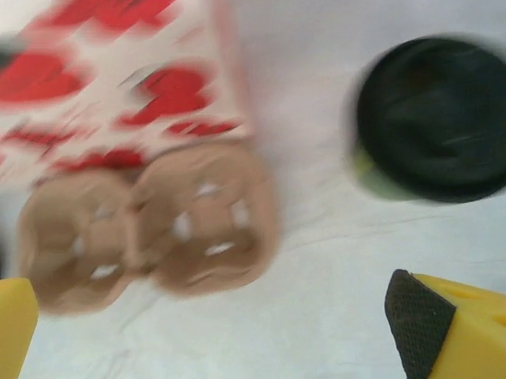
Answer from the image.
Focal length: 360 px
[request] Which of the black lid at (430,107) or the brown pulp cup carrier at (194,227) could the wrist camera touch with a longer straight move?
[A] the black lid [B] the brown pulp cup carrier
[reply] [B] the brown pulp cup carrier
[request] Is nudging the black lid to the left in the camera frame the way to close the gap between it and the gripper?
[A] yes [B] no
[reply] [A] yes
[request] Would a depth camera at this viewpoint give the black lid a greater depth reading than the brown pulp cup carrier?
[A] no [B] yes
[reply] [A] no
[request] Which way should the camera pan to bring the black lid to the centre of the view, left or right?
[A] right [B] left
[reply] [A] right
